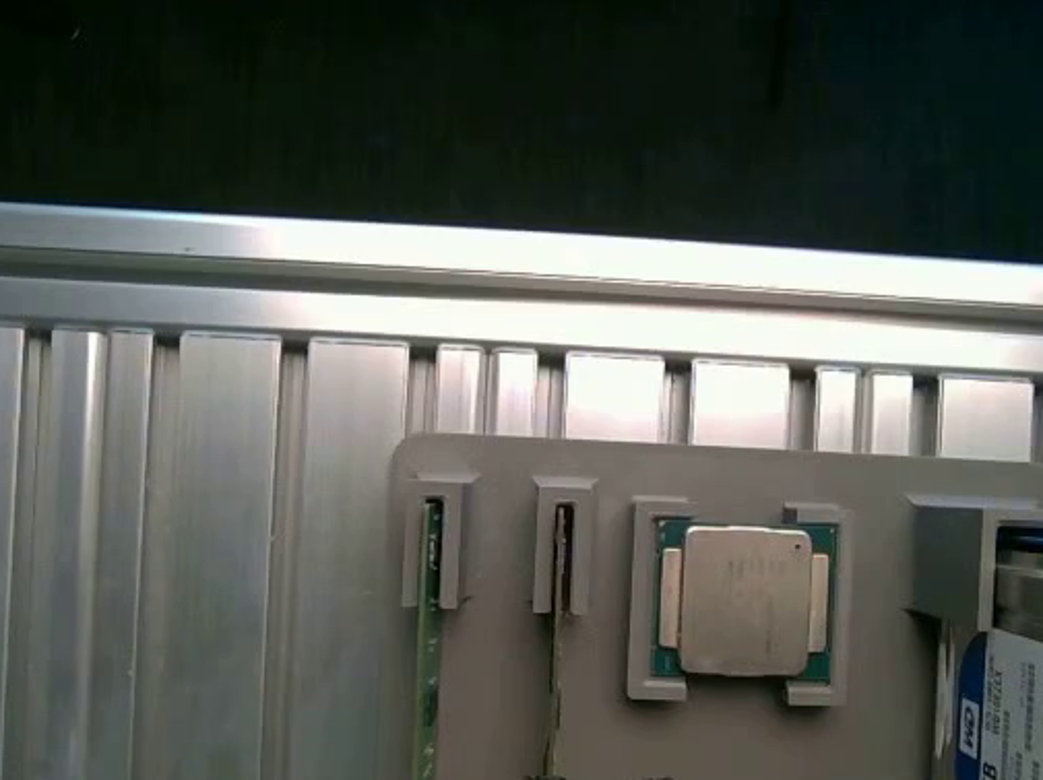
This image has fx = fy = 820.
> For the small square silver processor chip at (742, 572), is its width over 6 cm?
No
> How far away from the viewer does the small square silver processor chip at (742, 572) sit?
23.5 cm
